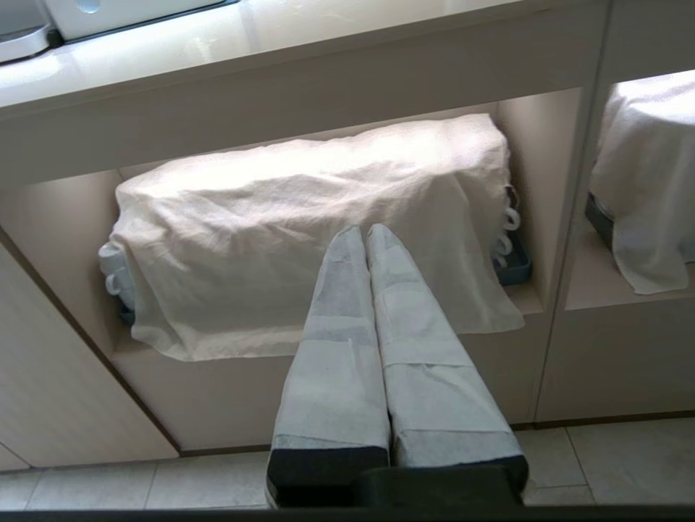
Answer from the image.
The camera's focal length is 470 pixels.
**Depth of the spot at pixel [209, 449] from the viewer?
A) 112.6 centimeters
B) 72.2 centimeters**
A)

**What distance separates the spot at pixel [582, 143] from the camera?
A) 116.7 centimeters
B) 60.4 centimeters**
B)

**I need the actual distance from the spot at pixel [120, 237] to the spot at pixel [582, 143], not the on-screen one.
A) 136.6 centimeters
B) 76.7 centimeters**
B)

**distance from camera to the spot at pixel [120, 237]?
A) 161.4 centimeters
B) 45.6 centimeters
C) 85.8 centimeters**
C)

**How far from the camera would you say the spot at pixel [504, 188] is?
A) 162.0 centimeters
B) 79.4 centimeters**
B)

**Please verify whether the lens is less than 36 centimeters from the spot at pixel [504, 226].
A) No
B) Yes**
A)

